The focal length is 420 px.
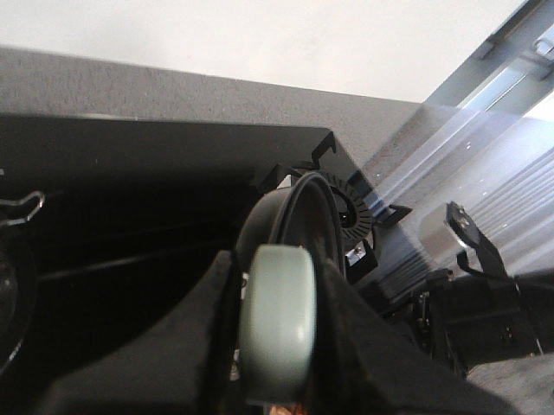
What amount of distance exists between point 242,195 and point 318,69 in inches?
13.81

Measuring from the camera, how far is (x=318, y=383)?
0.303ft

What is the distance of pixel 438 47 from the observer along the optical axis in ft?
2.851

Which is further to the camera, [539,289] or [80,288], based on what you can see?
[80,288]

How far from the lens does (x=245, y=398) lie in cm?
9.1

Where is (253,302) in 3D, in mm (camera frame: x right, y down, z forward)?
(-5, 24, 91)

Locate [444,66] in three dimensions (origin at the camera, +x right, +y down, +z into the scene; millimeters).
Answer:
(371, -272, 951)

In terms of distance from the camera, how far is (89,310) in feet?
1.079

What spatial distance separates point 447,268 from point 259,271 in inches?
10.72

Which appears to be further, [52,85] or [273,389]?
[52,85]

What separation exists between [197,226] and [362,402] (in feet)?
1.254

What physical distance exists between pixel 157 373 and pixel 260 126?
1.919ft

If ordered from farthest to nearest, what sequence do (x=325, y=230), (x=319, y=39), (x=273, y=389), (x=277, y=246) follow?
(x=319, y=39) > (x=325, y=230) > (x=277, y=246) > (x=273, y=389)

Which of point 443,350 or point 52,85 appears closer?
point 443,350

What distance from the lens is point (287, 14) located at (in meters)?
0.600

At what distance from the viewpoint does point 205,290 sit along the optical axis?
0.317 feet

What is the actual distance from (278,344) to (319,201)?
15.0cm

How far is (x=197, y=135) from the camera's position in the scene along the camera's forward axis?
1.784ft

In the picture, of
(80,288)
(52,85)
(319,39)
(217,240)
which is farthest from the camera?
(319,39)

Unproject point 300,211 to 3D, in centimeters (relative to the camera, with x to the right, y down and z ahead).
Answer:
(1.2, 1.2, 22.7)

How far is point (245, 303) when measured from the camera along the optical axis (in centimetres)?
9.2

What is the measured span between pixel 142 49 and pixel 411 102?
746 millimetres

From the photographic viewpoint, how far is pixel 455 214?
29.9 cm
